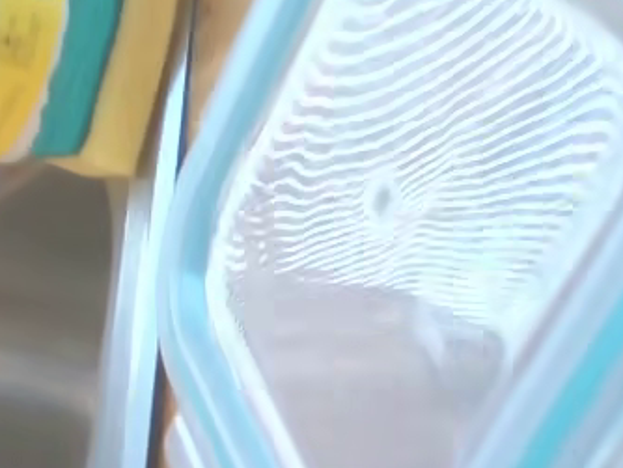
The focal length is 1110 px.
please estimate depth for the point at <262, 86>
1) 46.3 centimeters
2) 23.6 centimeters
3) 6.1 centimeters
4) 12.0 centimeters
2)
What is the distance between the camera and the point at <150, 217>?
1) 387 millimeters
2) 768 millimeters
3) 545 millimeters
1)
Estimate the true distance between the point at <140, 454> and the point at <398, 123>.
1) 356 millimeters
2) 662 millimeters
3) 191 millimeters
3)
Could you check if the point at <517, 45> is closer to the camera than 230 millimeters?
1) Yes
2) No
1)
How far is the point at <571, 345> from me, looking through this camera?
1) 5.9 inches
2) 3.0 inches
1)
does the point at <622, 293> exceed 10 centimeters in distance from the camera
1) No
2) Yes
2)
